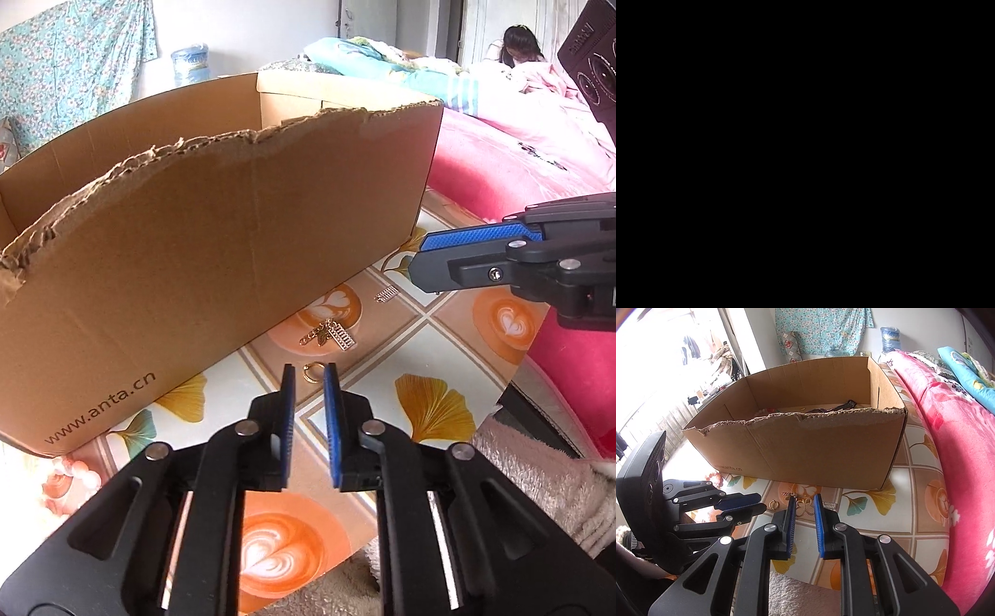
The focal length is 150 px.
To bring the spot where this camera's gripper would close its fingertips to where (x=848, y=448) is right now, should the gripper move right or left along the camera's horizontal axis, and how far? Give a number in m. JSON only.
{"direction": "right", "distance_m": 0.038}

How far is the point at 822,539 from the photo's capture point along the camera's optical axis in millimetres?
75

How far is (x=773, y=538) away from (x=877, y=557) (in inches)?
2.40

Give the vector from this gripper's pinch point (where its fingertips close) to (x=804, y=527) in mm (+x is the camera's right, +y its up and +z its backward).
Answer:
(0, -37, -32)

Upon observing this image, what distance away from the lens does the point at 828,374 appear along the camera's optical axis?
0.866 ft

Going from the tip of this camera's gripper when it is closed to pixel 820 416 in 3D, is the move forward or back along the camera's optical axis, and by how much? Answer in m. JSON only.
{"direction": "back", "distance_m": 0.025}

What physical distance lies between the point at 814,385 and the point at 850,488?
9.51 inches

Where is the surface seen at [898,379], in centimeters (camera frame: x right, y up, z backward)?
(32.9, 29.8, -36.2)

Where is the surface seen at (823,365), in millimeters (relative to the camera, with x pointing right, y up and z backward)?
(40, 207, -250)

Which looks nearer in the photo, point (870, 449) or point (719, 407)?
point (870, 449)

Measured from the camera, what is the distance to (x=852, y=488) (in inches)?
6.93

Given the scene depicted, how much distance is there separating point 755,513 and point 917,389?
20.72 inches

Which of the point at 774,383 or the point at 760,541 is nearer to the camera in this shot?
the point at 760,541

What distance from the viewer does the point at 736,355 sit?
4.584 ft

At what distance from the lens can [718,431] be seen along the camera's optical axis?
15.1 cm

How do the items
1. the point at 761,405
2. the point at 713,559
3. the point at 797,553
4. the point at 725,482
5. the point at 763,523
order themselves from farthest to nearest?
the point at 761,405
the point at 725,482
the point at 763,523
the point at 797,553
the point at 713,559

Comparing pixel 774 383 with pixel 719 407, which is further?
pixel 774 383

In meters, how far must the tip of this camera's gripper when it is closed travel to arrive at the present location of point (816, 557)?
0.07

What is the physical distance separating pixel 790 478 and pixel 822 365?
23.8 cm

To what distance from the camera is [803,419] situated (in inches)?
4.35

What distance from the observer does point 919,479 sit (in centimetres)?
15.4

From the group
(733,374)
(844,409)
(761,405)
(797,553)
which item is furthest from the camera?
(733,374)

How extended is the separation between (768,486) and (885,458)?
0.16 m

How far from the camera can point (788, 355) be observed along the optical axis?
64.46 inches

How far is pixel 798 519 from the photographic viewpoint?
169 millimetres

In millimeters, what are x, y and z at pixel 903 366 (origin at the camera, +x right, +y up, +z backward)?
(422, 419, -402)

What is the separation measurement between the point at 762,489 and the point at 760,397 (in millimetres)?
263
